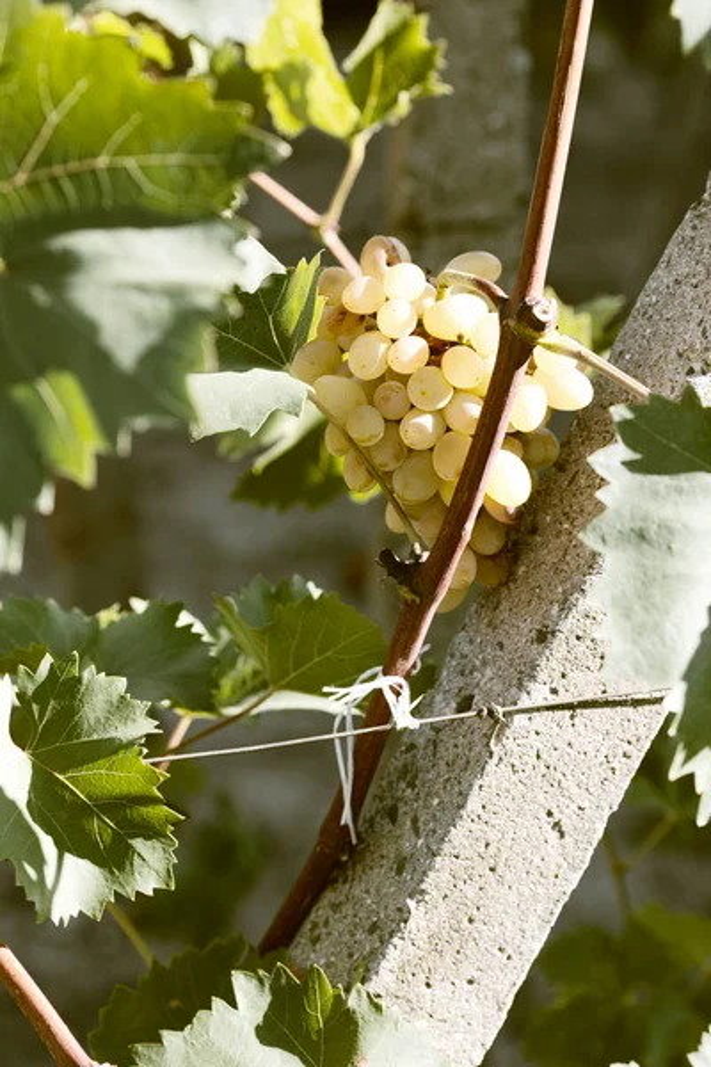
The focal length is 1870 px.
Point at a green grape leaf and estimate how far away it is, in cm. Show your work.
Position in the image: (292, 1028)
Edge pixels: (135, 1050), (420, 1028)
Size in the image = √((420 - 135)² + (1050 - 1028)²) = 286 px
Real size ≈ 10.8 cm
Depth = focal length × real size / size in the image = 1870 × 10.8 / 286 = 70.6 cm
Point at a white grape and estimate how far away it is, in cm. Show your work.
Position in the image: (454, 317)
Edge pixels: (425, 328), (486, 304)
Size in the image = √((486 - 425)² + (328 - 304)²) = 66 px
Real size ≈ 2.5 cm
Depth = focal length × real size / size in the image = 1870 × 2.5 / 66 = 70.8 cm
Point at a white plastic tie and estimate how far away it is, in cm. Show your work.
Position in the image: (345, 717)
Edge pixels: (342, 824), (381, 667)
Size in the image = √((381 - 342)² + (824 - 667)²) = 162 px
Real size ≈ 6.5 cm
Depth = focal length × real size / size in the image = 1870 × 6.5 / 162 = 75.0 cm
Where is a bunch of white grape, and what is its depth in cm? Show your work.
Position in the image: (431, 397)
Edge pixels: (363, 248), (505, 578)
Size in the image = √((505 - 363)² + (578 - 248)²) = 359 px
Real size ≈ 14.4 cm
Depth = focal length × real size / size in the image = 1870 × 14.4 / 359 = 75.0 cm
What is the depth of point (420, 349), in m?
0.736
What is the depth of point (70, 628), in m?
0.853
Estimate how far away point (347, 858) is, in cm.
79.5
